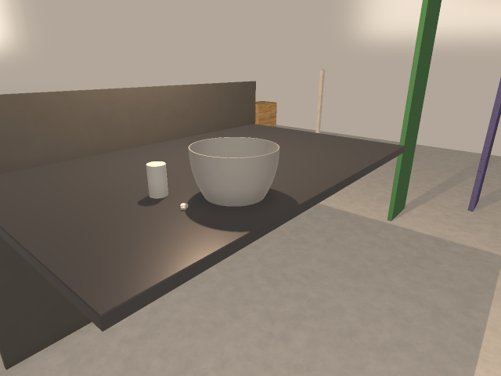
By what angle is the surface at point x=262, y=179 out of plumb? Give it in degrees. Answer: ~13°
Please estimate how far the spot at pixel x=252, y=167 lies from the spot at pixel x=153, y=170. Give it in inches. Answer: ~10 in
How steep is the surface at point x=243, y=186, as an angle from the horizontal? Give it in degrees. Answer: ~75°
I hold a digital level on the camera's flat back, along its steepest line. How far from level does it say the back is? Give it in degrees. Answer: ~70°
